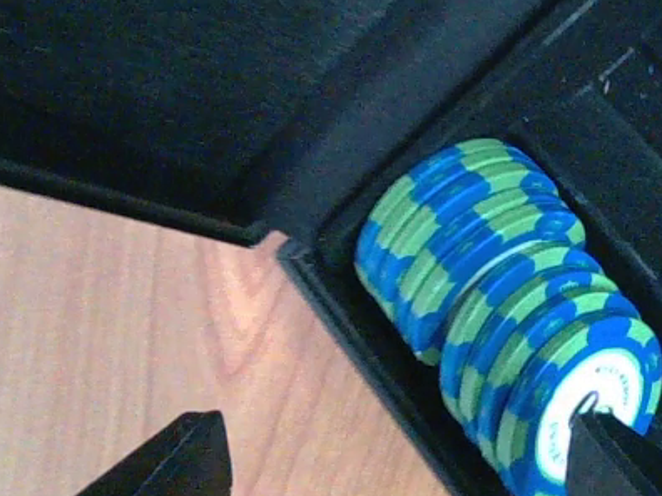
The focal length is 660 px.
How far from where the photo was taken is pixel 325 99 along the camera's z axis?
0.102m

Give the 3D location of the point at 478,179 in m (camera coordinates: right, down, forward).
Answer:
(0.026, -0.012, 0.111)

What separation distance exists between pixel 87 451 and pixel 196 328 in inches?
2.38

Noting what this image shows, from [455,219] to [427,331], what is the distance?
0.020 meters

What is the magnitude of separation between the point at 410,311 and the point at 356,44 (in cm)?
4.6

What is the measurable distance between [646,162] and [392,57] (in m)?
0.058

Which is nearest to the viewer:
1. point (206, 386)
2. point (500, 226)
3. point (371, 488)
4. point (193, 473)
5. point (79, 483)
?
point (193, 473)

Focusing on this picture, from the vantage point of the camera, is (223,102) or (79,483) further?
(79,483)

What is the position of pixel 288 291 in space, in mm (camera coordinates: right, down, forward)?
(-11, 11, 175)

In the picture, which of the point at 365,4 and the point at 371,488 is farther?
the point at 371,488

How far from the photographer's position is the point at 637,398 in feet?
0.367

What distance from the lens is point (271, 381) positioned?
0.590 feet

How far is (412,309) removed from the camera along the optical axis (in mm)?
113

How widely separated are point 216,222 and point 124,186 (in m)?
0.017

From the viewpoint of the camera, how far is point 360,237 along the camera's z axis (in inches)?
4.69

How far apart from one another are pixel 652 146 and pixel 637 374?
0.145 ft

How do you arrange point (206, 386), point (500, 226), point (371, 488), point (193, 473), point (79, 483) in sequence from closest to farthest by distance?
point (193, 473) < point (500, 226) < point (371, 488) < point (206, 386) < point (79, 483)

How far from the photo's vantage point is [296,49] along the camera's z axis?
0.308 ft

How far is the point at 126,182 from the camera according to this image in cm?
9.5

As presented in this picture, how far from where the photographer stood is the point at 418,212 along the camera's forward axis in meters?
0.112

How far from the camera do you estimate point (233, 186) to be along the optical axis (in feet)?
0.362

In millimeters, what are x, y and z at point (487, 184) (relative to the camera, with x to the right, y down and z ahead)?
(27, -11, 111)

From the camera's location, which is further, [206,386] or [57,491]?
[57,491]
